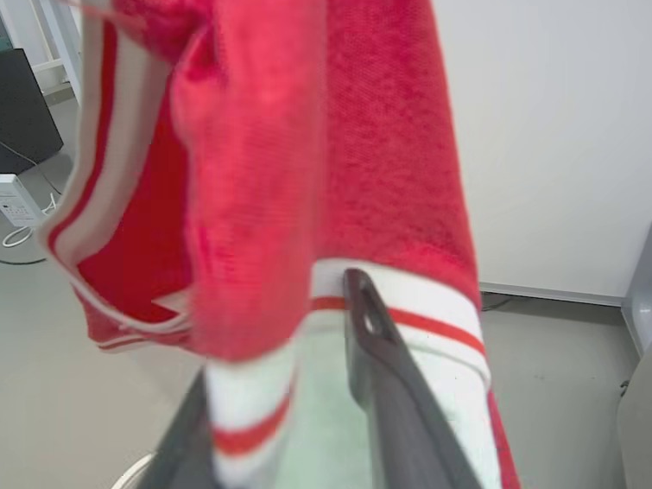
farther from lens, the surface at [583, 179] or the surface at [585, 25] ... the surface at [583, 179]
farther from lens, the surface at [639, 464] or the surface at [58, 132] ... the surface at [58, 132]
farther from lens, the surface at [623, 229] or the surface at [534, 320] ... the surface at [534, 320]
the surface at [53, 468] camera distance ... 609 mm
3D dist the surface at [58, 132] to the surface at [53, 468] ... 1891 mm
